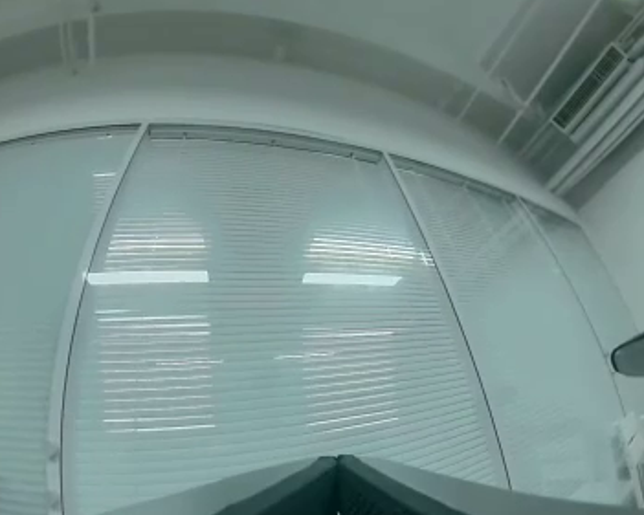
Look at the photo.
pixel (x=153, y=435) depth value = 0.437 m
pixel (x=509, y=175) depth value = 2.059 m
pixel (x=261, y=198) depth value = 0.974 m
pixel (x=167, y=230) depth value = 0.789 m
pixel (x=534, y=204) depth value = 1.897 m
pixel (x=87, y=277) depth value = 0.626 m
